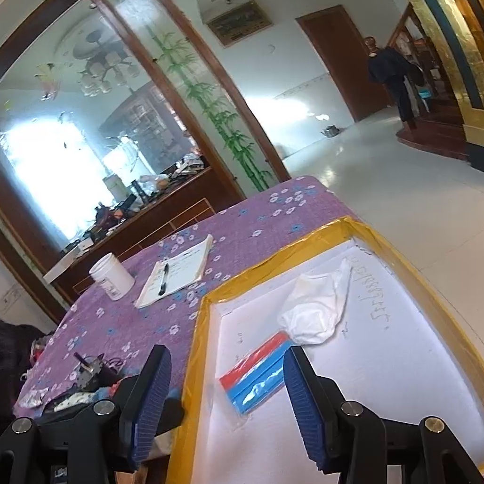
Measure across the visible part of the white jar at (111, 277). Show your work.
Actual size ~ 8.4 cm
Endpoints: (100, 287), (124, 267)
Apparent size = sqrt((124 - 100)**2 + (287 - 267)**2) = 31 px
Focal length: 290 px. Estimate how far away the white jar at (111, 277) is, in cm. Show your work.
Depth = focal length * actual size / apparent size = 290 * 8.4 / 31 = 78.6 cm
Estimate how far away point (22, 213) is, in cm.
152.4
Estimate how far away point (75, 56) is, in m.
1.113
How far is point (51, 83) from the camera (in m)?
1.161
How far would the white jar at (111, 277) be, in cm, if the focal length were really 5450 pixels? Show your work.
Depth = focal length * actual size / apparent size = 5450 * 8.4 / 31 = 1476.8 cm
